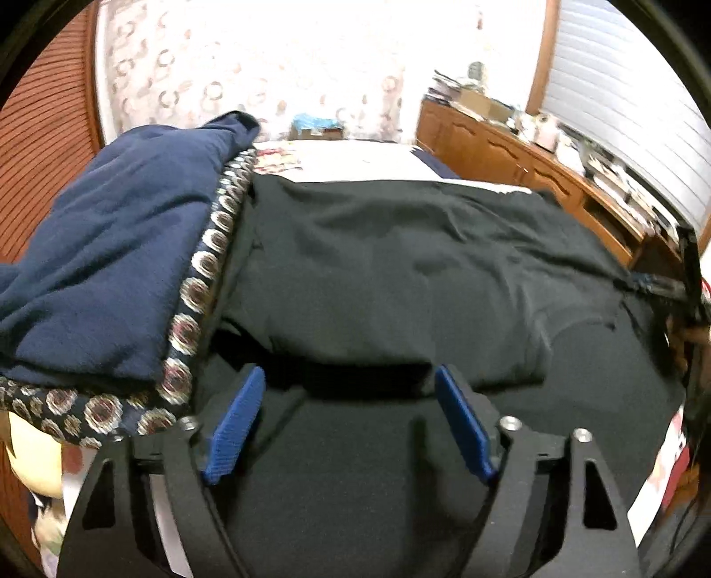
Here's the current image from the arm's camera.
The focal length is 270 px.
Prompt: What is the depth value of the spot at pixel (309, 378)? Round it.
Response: I'd say 0.14 meters.

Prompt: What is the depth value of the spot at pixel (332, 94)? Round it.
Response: I'd say 1.59 meters.

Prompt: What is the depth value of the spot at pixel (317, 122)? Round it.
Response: I'd say 1.65 meters.

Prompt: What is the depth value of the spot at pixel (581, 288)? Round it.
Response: I'd say 0.23 meters.

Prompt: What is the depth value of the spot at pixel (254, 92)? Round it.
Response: I'd say 1.43 meters.

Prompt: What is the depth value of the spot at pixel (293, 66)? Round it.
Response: I'd say 1.36 meters.

